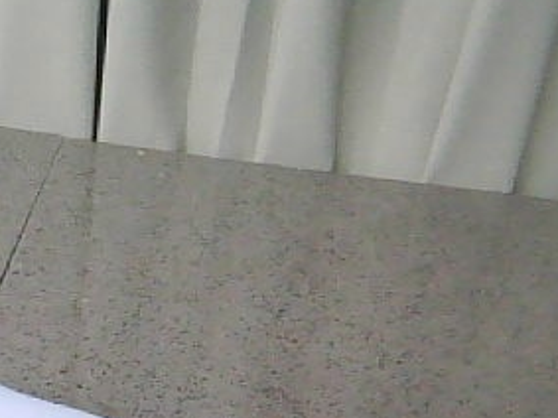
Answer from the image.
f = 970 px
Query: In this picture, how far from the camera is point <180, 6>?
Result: 713mm
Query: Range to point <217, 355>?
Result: 526mm
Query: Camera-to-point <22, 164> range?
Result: 698mm
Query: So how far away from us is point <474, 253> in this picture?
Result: 689mm
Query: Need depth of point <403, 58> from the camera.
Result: 744mm
